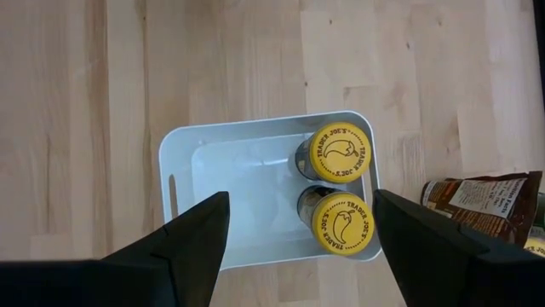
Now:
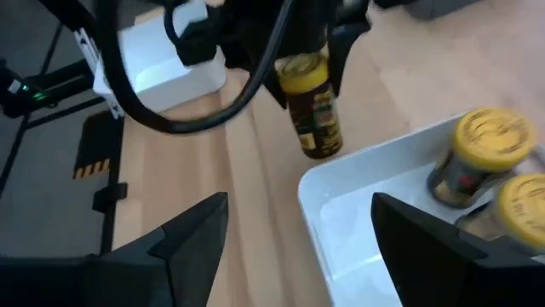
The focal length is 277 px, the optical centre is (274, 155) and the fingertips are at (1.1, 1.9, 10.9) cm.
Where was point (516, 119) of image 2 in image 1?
[360, 147]
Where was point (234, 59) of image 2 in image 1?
out of view
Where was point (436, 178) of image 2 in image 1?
[300, 154]
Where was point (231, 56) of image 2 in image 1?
out of view
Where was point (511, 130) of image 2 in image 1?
[352, 155]
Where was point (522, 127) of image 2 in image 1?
[360, 155]
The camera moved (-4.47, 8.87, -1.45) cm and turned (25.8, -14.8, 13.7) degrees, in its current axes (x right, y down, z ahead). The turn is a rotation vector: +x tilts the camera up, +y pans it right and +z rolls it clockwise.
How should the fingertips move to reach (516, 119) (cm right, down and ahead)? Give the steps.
In image 1: (360, 147)
Lens distortion: small
With the camera's turn undone = (360, 147) rotated by (-25.8, 14.8, -13.7) degrees = (471, 250)
Disparity in y = 250 - 119 = 131 px
Pixels from centre = 250 - 155 = 95 px
Depth = (focal length * move down - pixels from centre * move ahead) / disparity = (277 * 8.87 - 95 * (-1.45)) / 131 = (2456.99 - (-137.75)) / 131 = 2594.74 / 131 = 19.8 cm
Right of the camera: about 17.5 cm
Down from the camera: about -2.6 cm
From the fingertips = (right, down, depth) - fingertips = (17.5, -2.6, 19.8) - (1.1, 1.9, 10.9) = (16.4, -4.5, 8.9) cm
Would the fingertips close on that exact spot? no
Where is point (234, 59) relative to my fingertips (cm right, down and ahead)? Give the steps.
In image 1: out of view, so can't triangulate
Estimated depth: about 22.1 cm
Right of the camera = (x - centre x) * depth / focal length = (234 - 274) * 22.1 / 277 = -3.2 cm
Down from the camera = (y - centre y) * depth / focal length = (59 - 155) * 22.1 / 277 = -7.7 cm
From the fingertips = (right, down, depth) - fingertips = (-3.2, -7.7, 22.1) - (1.1, 1.9, 10.9) = (-4.3, -9.6, 11.2) cm
Would the fingertips close on that exact spot? no
